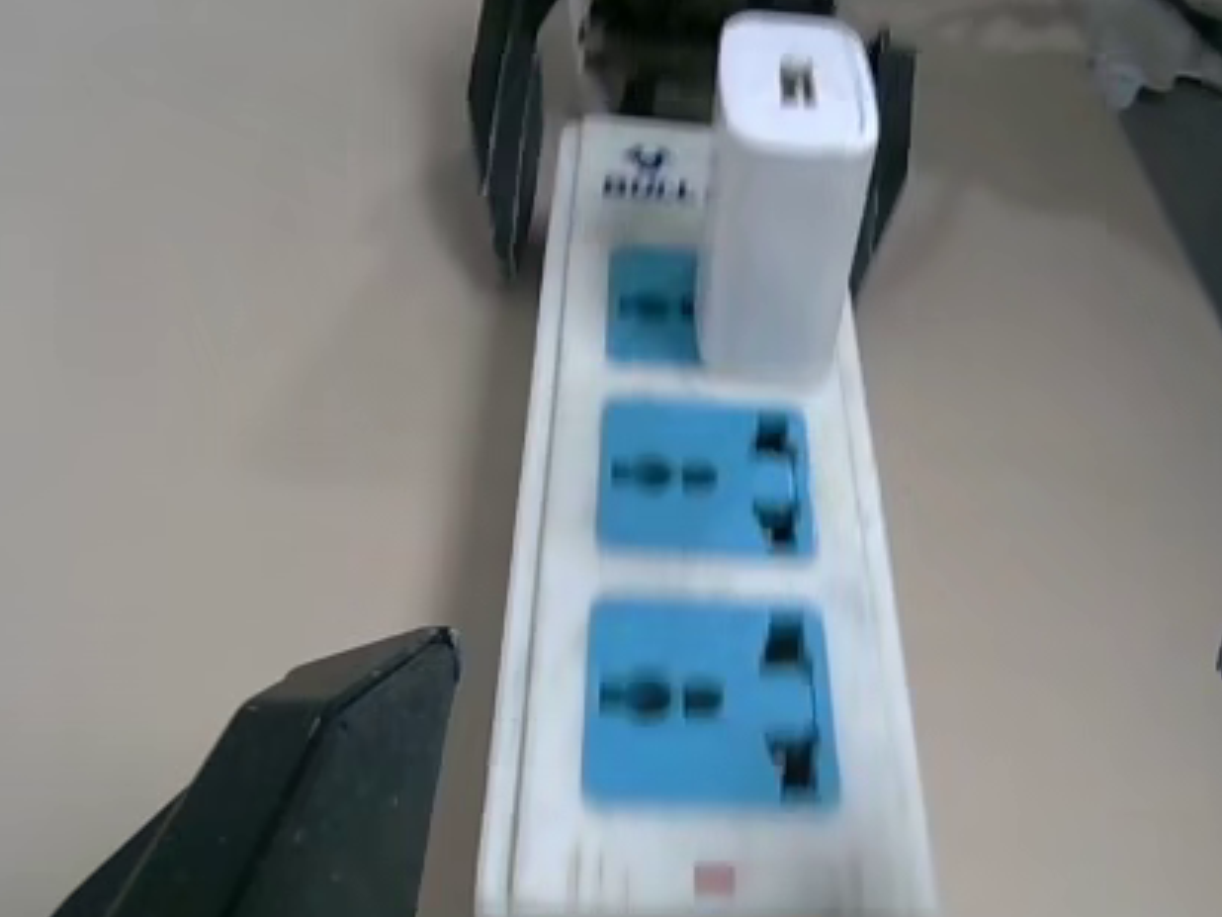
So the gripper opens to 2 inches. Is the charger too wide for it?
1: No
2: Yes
1
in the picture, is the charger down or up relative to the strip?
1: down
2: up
2
